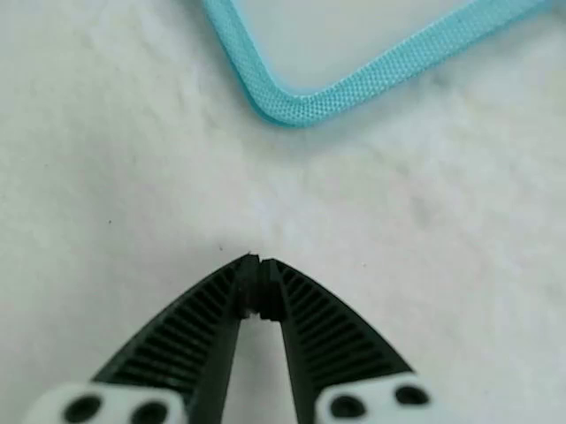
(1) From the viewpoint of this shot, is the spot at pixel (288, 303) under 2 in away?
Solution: No
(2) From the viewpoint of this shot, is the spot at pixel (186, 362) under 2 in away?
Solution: No
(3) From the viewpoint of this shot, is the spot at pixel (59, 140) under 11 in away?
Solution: Yes
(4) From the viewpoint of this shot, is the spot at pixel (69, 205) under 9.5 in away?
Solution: Yes
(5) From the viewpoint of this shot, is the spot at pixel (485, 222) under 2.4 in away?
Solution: No
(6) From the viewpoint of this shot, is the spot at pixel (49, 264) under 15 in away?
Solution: Yes
